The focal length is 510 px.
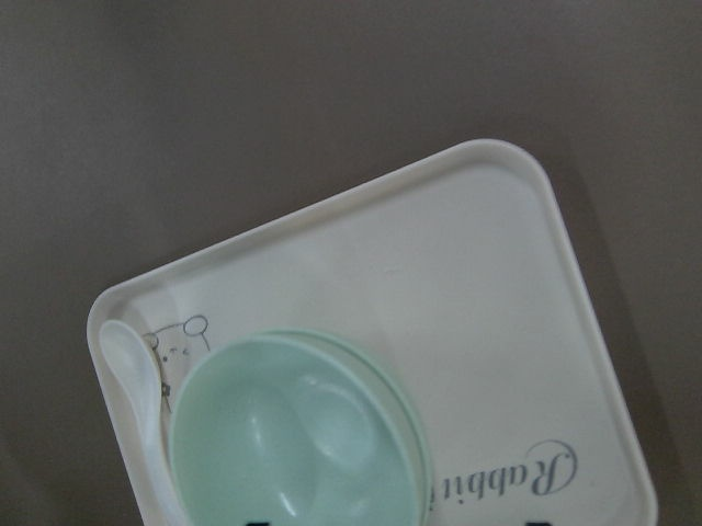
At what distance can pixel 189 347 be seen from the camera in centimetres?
33.3

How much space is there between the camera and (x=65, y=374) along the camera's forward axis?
373 mm

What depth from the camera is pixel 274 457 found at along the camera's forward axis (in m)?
0.29

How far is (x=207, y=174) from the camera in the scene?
32.2 centimetres

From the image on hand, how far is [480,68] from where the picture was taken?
0.26m

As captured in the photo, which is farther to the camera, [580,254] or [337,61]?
[337,61]

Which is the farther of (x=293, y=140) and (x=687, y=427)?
(x=293, y=140)

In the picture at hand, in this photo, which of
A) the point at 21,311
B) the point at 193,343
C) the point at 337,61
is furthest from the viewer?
the point at 21,311

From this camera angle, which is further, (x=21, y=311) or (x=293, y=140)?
(x=21, y=311)

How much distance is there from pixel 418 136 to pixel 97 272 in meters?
0.24

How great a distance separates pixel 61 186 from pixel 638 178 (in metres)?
0.37

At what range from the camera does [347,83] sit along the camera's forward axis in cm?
28.8

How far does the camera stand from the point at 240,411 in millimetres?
293

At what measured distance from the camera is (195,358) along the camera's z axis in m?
0.33

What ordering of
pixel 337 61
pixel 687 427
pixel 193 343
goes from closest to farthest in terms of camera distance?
pixel 687 427 < pixel 337 61 < pixel 193 343

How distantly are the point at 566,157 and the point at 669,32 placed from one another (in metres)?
0.07

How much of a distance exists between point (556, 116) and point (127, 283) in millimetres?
279

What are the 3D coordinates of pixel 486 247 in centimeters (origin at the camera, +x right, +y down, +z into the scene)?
(7.0, -0.8, 26.7)

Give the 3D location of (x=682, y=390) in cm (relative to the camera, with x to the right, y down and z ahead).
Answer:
(15.9, 6.2, 24.3)

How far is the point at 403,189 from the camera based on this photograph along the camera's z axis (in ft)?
0.92

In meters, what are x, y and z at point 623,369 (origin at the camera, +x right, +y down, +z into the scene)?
(0.134, 0.054, 0.251)

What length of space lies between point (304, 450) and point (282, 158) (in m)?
0.17

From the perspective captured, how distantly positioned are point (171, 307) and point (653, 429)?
28.6 cm
